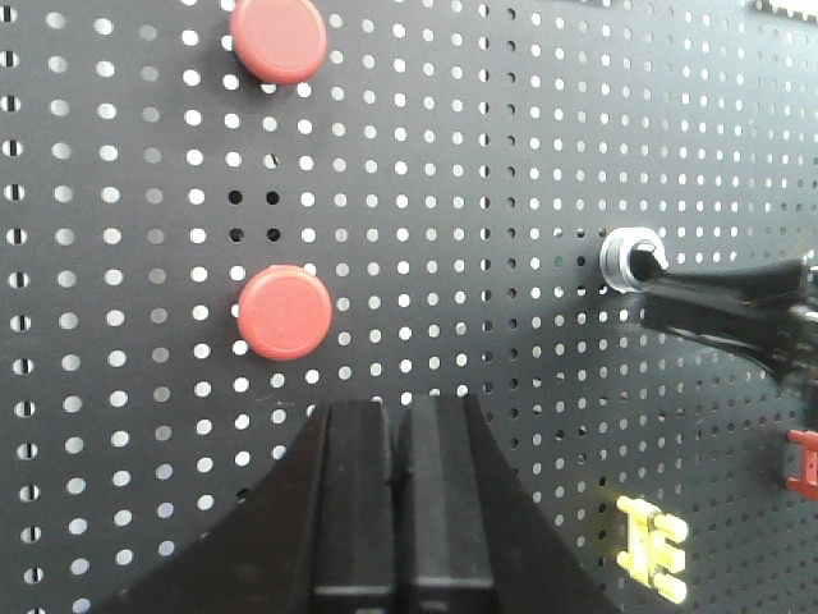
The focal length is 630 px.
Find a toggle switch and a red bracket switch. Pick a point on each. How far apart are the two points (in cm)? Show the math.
Toggle switch: at (633, 256), depth ≈ 34.7 cm
Red bracket switch: at (804, 464), depth ≈ 44.0 cm
Difference in the image plane ≈ 20.9 cm
Depth difference = 44.0 − 34.7 = 9.3 cm
Total distance = √(difference in the image plane² + depth difference²) = √(20.9² + 9.3²) = 22.9 cm
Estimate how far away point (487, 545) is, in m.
0.07
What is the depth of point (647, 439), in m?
0.39
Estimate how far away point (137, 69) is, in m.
0.25
